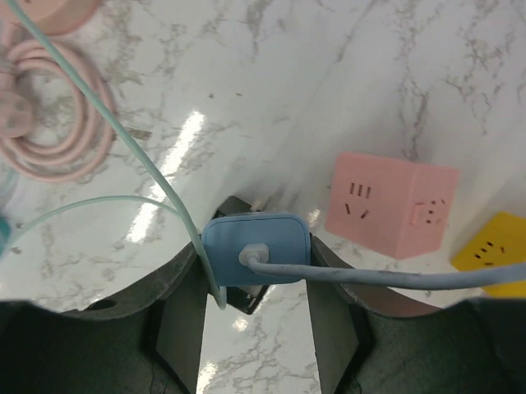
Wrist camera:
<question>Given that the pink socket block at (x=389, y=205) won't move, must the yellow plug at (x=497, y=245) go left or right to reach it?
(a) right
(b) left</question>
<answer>(b) left</answer>
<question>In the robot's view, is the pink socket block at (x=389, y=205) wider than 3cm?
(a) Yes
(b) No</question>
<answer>(a) Yes</answer>
